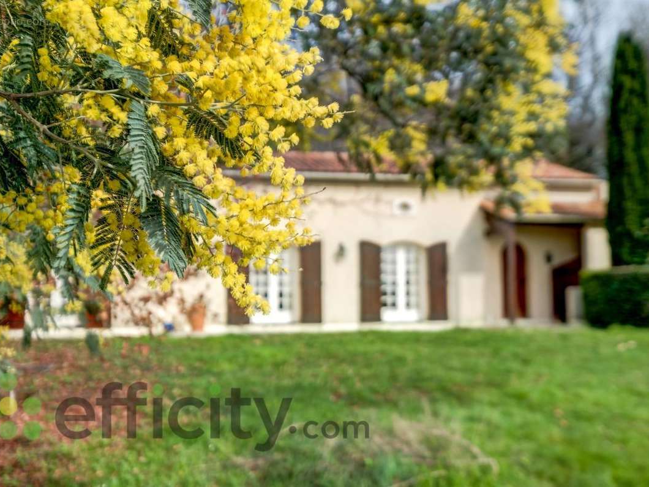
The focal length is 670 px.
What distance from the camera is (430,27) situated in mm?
5631

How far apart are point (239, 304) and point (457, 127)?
14.2 ft

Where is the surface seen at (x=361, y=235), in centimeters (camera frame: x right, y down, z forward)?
(82, -18, 1485)

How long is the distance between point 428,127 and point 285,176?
4124mm

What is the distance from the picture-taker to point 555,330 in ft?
42.8

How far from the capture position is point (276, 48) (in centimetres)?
215

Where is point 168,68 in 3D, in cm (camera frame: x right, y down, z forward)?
(-50, -56, 212)

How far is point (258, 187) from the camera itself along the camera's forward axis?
17.9 ft

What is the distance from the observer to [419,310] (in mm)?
15421

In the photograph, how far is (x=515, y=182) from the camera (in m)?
6.83

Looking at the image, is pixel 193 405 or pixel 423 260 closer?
pixel 193 405

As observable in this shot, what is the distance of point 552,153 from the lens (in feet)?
23.1

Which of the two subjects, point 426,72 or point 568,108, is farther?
point 568,108

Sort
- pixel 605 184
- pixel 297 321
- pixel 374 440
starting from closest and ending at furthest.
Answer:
pixel 374 440
pixel 297 321
pixel 605 184

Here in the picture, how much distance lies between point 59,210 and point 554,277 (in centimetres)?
1587

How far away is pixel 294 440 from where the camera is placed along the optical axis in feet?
18.0

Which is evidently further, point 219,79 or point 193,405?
point 193,405

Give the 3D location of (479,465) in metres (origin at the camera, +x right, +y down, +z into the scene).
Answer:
(1.25, 1.79, 5.44)

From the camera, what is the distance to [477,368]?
9.10 metres

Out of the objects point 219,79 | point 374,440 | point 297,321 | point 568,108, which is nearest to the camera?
point 219,79

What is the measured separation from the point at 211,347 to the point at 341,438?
4.56 m

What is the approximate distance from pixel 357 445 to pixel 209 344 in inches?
201

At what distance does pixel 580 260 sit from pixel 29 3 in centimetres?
1612
